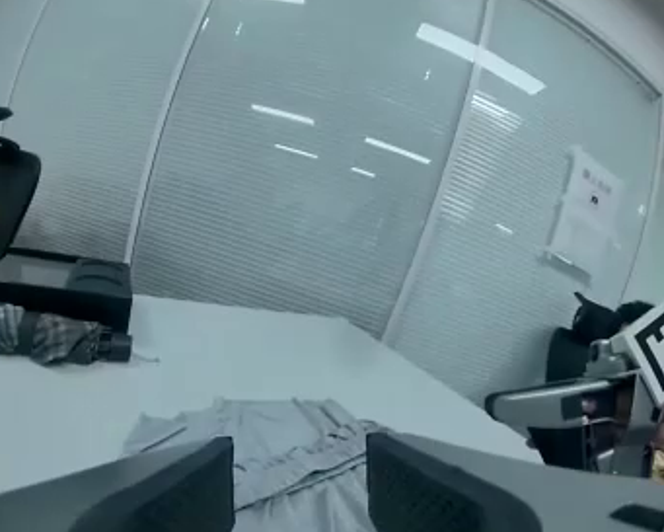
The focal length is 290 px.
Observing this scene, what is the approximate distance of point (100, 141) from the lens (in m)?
0.970

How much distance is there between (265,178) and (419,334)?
0.814m

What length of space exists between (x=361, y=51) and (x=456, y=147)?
1.611 ft

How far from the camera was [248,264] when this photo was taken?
41.40 inches

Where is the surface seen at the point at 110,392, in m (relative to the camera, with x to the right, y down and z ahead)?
(-0.268, 0.151, 0.277)

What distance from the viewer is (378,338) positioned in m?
1.094

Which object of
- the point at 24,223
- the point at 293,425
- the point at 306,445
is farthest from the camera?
the point at 24,223

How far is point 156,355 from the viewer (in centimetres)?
39.5

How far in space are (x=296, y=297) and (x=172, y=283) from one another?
0.499m

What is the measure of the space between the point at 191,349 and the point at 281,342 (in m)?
0.214

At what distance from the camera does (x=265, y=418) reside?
0.352 meters

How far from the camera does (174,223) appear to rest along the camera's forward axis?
1026mm

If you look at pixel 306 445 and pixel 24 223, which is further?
pixel 24 223

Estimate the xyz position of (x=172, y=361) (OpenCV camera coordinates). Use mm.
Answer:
(-245, 146, 397)

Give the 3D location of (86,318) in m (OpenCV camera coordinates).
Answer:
(-0.353, 0.070, 0.335)

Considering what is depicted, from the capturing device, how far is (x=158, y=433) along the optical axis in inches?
9.87

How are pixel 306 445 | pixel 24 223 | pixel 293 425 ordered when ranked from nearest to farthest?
1. pixel 306 445
2. pixel 293 425
3. pixel 24 223

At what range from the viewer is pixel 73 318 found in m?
0.320

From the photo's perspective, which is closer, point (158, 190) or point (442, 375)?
point (158, 190)

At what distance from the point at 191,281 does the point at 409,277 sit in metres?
0.823

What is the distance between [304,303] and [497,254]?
0.758 m

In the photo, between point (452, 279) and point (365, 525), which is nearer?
point (365, 525)

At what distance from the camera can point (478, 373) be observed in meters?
1.122
